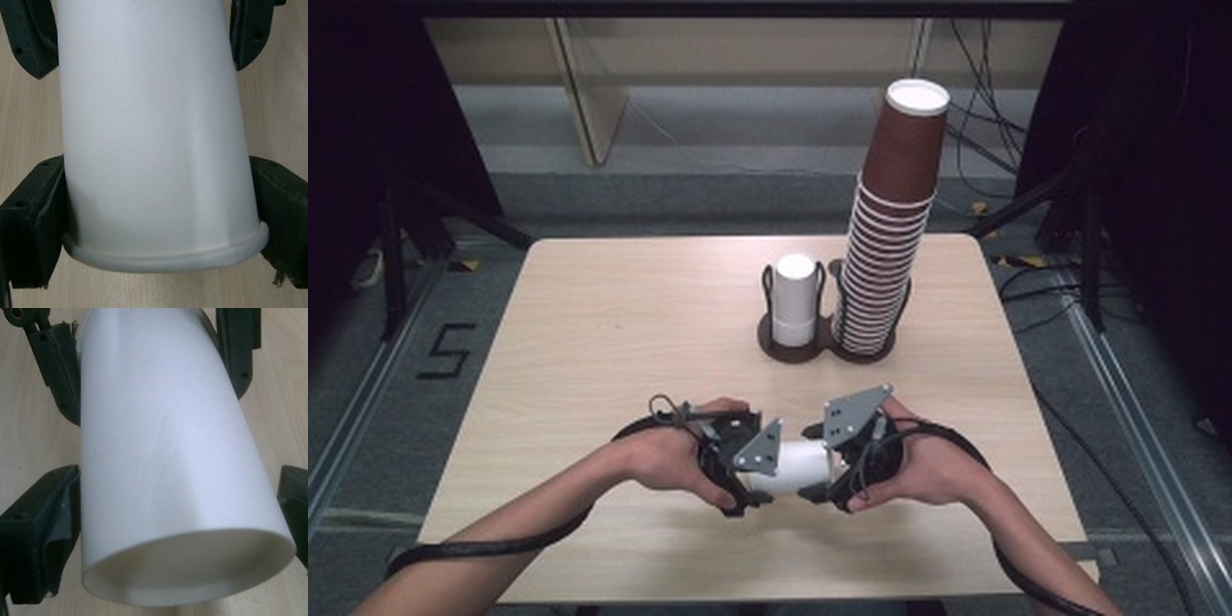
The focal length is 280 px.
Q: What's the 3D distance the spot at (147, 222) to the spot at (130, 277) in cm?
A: 9.5
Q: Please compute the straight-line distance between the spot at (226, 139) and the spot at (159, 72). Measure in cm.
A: 2.4
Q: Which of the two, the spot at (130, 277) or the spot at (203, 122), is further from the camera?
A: spot at (130, 277)
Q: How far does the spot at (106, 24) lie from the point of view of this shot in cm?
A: 7.0
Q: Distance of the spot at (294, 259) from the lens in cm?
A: 7.0
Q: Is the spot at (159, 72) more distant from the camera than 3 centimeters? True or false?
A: True
